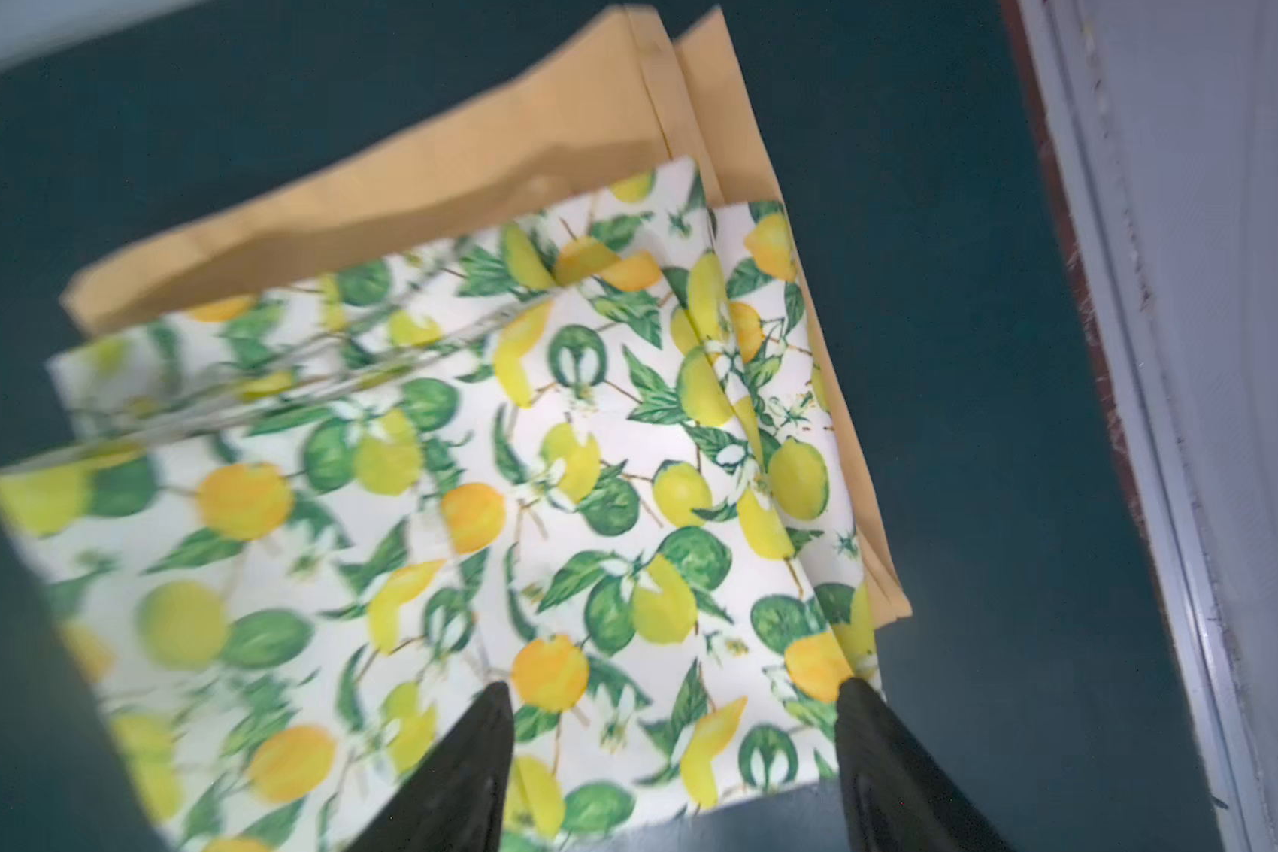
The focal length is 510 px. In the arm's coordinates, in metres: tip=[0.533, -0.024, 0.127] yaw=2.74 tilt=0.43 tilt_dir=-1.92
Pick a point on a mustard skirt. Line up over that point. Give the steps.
Mustard skirt: pixel (438, 181)
Where the gripper would land: (667, 583)
Gap right in the image ≈ -0.078 m
Gap up in the image ≈ 0.125 m
Image right, in the arm's axes = (cos(yaw), sin(yaw)) = (cos(2.74), sin(2.74)) = (-0.920, 0.391)
Image up, in the arm's axes = (-sin(yaw), cos(yaw)) = (-0.391, -0.920)
Move = gap right * image right + gap up * image up = -0.078 * (-0.920, 0.391) + 0.125 * (-0.391, -0.920) = (0.023, -0.145) m
New position = tip + move = (0.533, -0.024) + (0.023, -0.145) = (0.556, -0.169) m
Distance to move = sqrt(0.023^2 + (-0.145)^2) = 0.147 m
Lined up already (within 0.02 m)? 0.147 >= 0.02, so no
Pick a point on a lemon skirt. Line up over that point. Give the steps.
Lemon skirt: pixel (477, 493)
Where the gripper would land: (667, 583)
Gap right in the image ≈ -0.061 m
Gap up in the image ≈ 0.028 m
Image right, in the arm's axes = (cos(yaw), sin(yaw)) = (cos(2.74), sin(2.74)) = (-0.920, 0.391)
Image up, in the arm's axes = (-sin(yaw), cos(yaw)) = (-0.391, -0.920)
Move = gap right * image right + gap up * image up = -0.061 * (-0.920, 0.391) + 0.028 * (-0.391, -0.920) = (0.045, -0.050) m
New position = tip + move = (0.533, -0.024) + (0.045, -0.050) = (0.578, -0.074) m
Distance to move = sqrt(0.045^2 + (-0.050)^2) = 0.067 m
Lined up already (within 0.02 m)? 0.067 >= 0.02, so no
